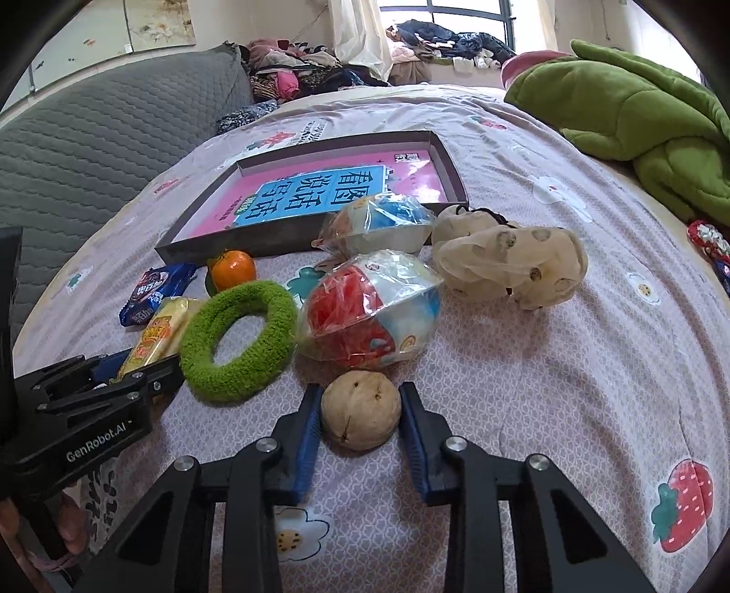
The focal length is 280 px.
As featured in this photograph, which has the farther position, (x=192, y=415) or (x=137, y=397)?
(x=192, y=415)

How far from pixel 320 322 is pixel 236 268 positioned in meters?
0.110

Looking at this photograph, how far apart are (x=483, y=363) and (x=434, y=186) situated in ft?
0.653

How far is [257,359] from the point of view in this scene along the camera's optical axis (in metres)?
0.124

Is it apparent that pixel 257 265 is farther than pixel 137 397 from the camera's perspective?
Yes

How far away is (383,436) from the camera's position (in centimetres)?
10.1

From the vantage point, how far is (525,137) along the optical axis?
351mm

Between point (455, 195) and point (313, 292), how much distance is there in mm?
172

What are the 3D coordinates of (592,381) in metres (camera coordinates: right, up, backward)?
(0.115, -0.031, -0.102)

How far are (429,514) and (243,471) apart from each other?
70 mm

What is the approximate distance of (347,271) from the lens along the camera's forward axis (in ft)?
0.374

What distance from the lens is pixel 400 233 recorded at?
5.53 inches

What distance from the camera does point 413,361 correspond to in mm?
134

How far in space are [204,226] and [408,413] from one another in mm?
315

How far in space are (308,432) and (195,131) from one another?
1.314 meters

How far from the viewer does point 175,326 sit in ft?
0.492

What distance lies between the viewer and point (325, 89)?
1.326 meters

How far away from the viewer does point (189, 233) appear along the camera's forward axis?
0.906 ft

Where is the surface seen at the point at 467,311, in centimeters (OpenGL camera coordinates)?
(6.0, 0.5, -15.1)

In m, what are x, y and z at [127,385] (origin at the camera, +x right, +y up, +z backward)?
(-0.114, -0.032, -0.097)

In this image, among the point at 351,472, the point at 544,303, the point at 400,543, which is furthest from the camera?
the point at 544,303

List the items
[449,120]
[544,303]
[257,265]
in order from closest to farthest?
[544,303] < [257,265] < [449,120]

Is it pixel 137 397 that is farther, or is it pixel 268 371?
pixel 268 371
